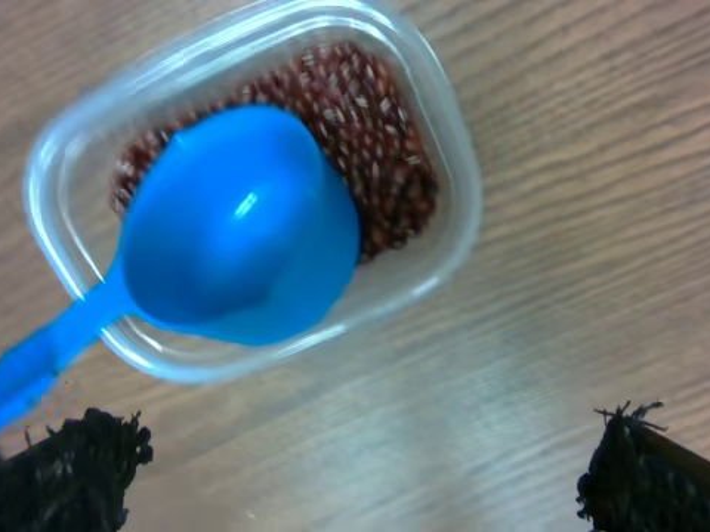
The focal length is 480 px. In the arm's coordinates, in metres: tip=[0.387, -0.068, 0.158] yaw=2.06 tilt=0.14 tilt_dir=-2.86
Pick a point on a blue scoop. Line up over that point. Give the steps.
Blue scoop: at (232, 266)
Spot straight below the gripper: (362, 273)
Error right in the image ≈ -0.053 m
Error up in the image ≈ 0.002 m
Image right, in the arm's axes = (cos(yaw), sin(yaw)) = (cos(2.06), sin(2.06)) = (-0.470, 0.883)
Image up, in the arm's axes = (-sin(yaw), cos(yaw)) = (-0.883, -0.470)
Move = error right × image right + error up × image up = -0.053 × (-0.470, 0.883) + 0.002 × (-0.883, -0.470) = (0.023, -0.048) m
New position = tip + move = (0.387, -0.068) + (0.023, -0.048) = (0.410, -0.116) m
Distance to move = √(0.023² + (-0.048)²) = 0.053 m
Lined up already (within 0.02 m)? 0.053 ≥ 0.02, so no
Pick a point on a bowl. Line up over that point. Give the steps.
Bowl: at (249, 42)
Spot straight below the gripper: (362, 273)
Error right in the image ≈ -0.039 m
Error up in the image ≈ 0.086 m
Image right, in the arm's axes = (cos(yaw), sin(yaw)) = (cos(2.06), sin(2.06)) = (-0.470, 0.883)
Image up, in the arm's axes = (-sin(yaw), cos(yaw)) = (-0.883, -0.470)
Move = error right × image right + error up × image up = -0.039 × (-0.470, 0.883) + 0.086 × (-0.883, -0.470) = (-0.058, -0.075) m
New position = tip + move = (0.387, -0.068) + (-0.058, -0.075) = (0.329, -0.143) m
Distance to move = √((-0.058)² + (-0.075)²) = 0.095 m
Lined up already (within 0.02 m)? 0.095 ≥ 0.02, so no
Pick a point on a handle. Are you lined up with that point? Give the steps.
Handle: at (12, 384)
Spot straight below the gripper: (362, 273)
Error right in the image ≈ -0.129 m
Error up in the image ≈ -0.033 m
Image right, in the arm's axes = (cos(yaw), sin(yaw)) = (cos(2.06), sin(2.06)) = (-0.470, 0.883)
Image up, in the arm's axes = (-sin(yaw), cos(yaw)) = (-0.883, -0.470)
Move = error right × image right + error up × image up = -0.129 × (-0.470, 0.883) + (-0.033) × (-0.883, -0.470) = (0.090, -0.098) m
New position = tip + move = (0.387, -0.068) + (0.090, -0.098) = (0.477, -0.166) m
Distance to move = √(0.090² + (-0.098)²) = 0.133 m
Lined up (within 0.02 m)? 0.133 ≥ 0.02, so no
